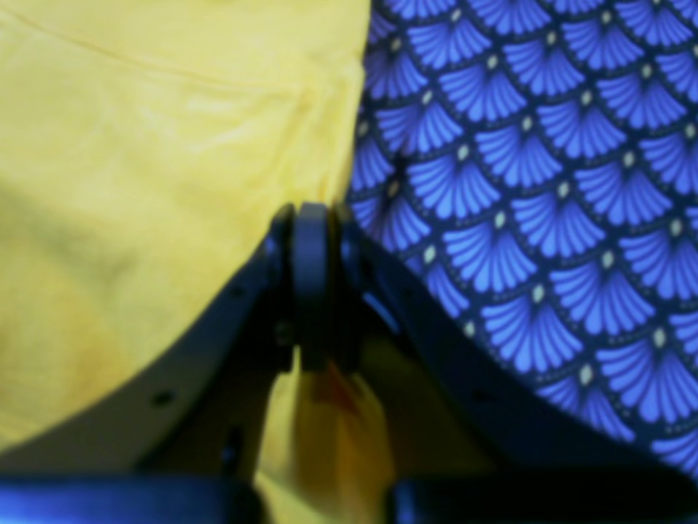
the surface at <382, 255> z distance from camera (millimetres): 92
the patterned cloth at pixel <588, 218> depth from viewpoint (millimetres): 141
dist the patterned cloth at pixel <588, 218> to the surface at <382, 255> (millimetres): 90
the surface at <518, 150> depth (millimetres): 147
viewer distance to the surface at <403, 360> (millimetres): 75
